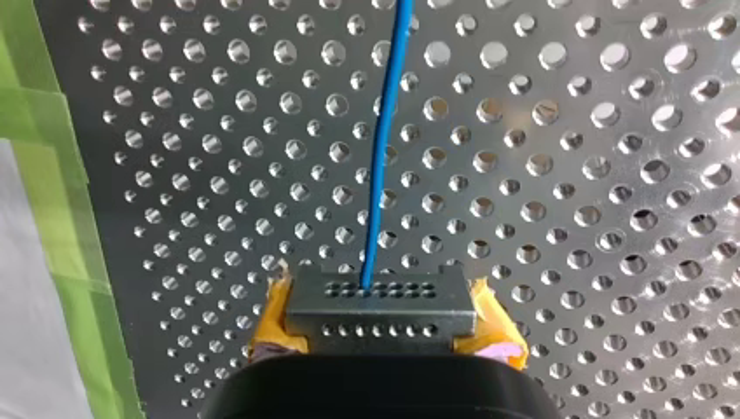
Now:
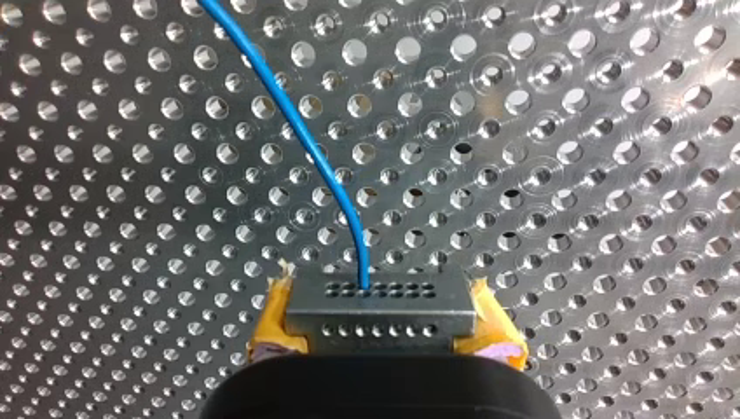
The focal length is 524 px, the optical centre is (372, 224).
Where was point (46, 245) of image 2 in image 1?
hidden
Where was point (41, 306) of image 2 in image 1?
hidden
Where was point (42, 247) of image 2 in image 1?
hidden
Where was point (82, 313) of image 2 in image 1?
hidden
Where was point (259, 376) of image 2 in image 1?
on the gripper
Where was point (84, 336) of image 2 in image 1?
hidden
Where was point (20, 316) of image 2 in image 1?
hidden
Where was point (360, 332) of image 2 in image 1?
moved
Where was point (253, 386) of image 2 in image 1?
on the gripper
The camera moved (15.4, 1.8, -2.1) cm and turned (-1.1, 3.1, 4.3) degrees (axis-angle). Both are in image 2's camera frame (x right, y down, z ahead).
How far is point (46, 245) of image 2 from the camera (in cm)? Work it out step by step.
Same point in image 1: hidden, so can't triangulate
Depth ≈ 27.4 cm
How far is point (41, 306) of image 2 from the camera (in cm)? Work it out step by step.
Same point in image 1: hidden, so can't triangulate
Depth ≈ 29.7 cm
